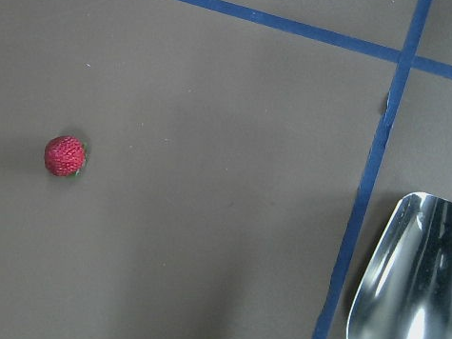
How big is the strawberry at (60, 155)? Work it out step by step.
Physical size ≈ 3.1 cm
Opposite edges: (45, 155), (86, 155)
Size in pixels = 86 - 45 = 41 px
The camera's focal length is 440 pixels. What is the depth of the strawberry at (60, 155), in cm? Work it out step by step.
Depth = focal length × physical size / size in pixels = 440 × 3.1 / 41 = 33.3 cm
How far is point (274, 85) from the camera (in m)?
0.348
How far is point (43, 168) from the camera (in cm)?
36.3
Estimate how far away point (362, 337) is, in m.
0.303
